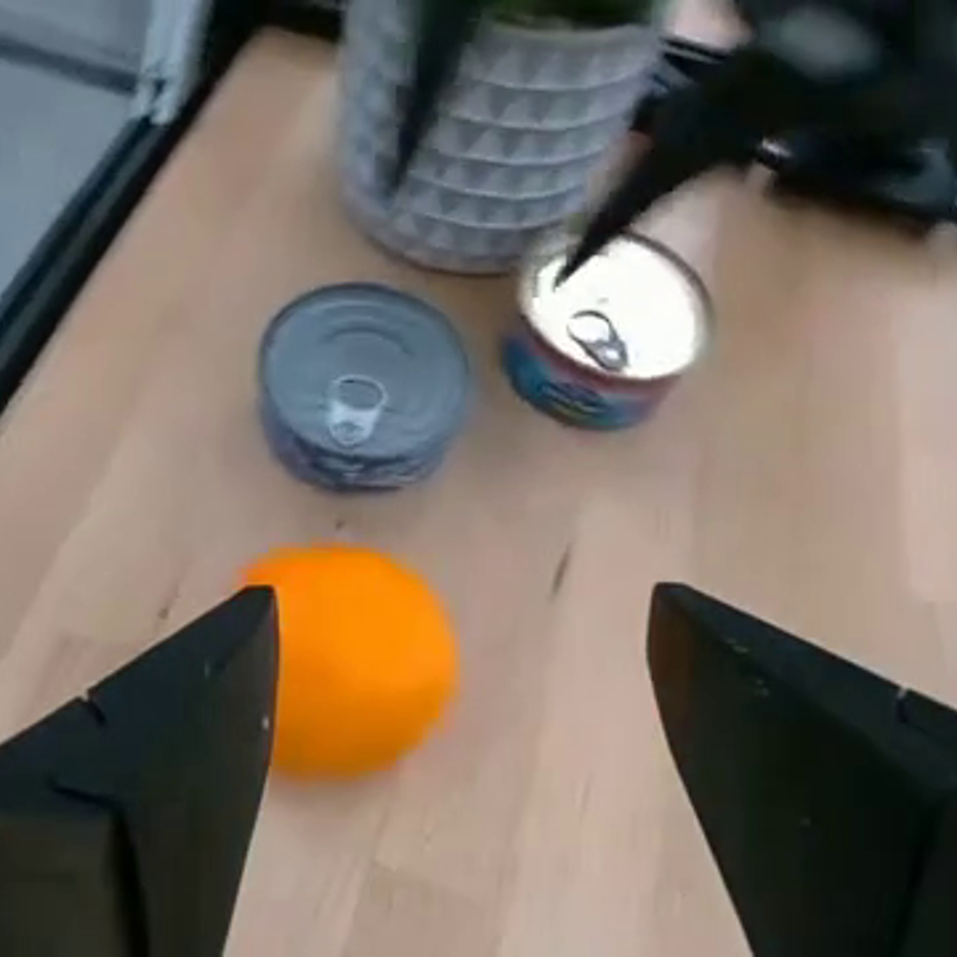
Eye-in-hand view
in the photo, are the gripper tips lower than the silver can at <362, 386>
Yes.
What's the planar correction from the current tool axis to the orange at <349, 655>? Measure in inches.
To line the gripper up with the orange at <349, 655> in its own frame, it should move 0.9 inches left and 3.3 inches down.
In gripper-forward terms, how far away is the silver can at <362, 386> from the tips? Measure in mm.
The silver can at <362, 386>: 232 millimetres.
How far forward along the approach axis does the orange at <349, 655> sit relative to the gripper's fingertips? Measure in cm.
Looks like 12.4 centimetres.
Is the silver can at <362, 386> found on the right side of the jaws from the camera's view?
no
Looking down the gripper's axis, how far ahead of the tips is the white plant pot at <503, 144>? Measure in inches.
About 10.8 inches along the axis.
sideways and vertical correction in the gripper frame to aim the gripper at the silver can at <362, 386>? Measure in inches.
The gripper should go 0.9 inches left and 1.2 inches down.
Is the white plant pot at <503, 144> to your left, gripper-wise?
no
